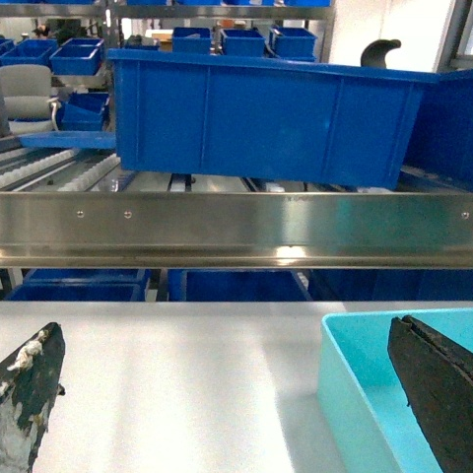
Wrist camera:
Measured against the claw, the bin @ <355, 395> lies right.
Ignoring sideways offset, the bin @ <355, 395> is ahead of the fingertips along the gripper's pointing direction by 0.134 metres.
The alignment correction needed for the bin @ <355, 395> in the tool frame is 0.118 metres to the right and 0.191 metres down.
